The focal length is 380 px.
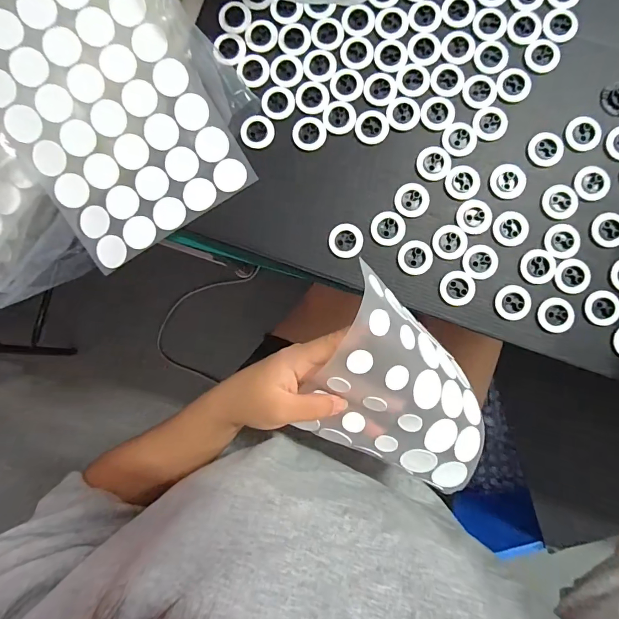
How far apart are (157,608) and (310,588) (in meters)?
0.088

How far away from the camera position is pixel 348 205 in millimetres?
320

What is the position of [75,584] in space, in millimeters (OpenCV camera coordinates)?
(-130, 153, 209)

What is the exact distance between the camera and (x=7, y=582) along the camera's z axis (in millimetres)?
206

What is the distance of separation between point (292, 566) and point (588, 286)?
1.021ft

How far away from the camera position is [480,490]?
1052 mm

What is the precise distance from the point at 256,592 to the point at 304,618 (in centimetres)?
3.1

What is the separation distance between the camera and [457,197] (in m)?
0.318

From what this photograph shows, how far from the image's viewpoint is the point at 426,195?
318mm

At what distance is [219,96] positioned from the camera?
0.303 meters

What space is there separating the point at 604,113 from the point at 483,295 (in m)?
0.184

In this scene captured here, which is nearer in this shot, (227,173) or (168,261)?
(227,173)

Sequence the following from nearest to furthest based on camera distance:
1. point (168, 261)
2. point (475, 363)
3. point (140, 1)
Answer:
1. point (140, 1)
2. point (475, 363)
3. point (168, 261)

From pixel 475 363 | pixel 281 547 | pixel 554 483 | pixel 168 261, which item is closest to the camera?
pixel 281 547

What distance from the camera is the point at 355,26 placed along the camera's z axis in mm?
323

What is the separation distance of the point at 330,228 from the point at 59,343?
1.042 m

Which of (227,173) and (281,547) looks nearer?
(281,547)

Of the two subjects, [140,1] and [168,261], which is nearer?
[140,1]

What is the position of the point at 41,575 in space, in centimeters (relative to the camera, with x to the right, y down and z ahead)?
(-15.3, 15.2, 21.5)

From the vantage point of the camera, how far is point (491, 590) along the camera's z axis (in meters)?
0.267

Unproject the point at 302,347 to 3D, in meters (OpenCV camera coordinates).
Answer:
(-0.005, 0.028, 0.275)

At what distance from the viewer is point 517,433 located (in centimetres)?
89.8

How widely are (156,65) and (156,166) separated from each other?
0.254 feet
